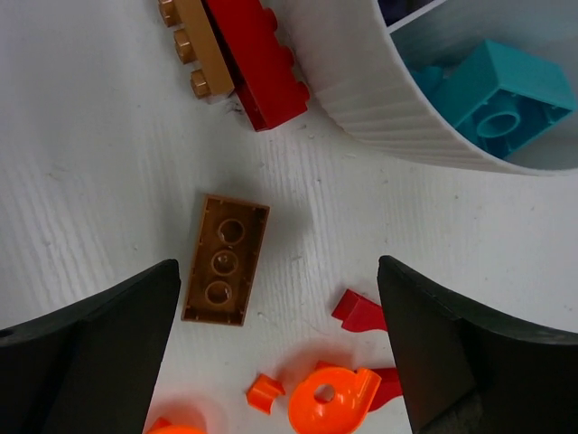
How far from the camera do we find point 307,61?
0.14 m

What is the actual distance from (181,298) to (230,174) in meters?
0.07

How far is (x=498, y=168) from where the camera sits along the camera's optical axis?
110 millimetres

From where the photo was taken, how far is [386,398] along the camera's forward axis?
0.22 metres

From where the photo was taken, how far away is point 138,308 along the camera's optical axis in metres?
0.11

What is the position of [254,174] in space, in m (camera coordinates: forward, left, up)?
(0.182, 0.019, 0.023)

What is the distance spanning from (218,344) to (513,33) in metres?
0.19

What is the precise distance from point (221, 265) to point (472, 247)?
0.528ft

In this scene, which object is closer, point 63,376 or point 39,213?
point 63,376

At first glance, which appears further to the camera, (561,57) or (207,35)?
(207,35)

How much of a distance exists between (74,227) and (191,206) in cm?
5.3

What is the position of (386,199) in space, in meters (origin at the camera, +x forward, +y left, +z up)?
(0.205, -0.055, 0.012)

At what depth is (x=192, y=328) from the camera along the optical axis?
0.19 meters

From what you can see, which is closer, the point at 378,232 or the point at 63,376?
the point at 63,376

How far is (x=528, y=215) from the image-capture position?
0.24 metres

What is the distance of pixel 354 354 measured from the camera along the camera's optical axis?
221mm

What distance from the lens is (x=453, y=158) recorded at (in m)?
0.12

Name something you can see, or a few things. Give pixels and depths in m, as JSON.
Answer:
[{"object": "teal brick", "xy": [501, 99], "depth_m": 0.110}, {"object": "brown brick", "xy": [224, 260], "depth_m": 0.178}, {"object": "red brick", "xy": [262, 63], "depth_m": 0.143}]
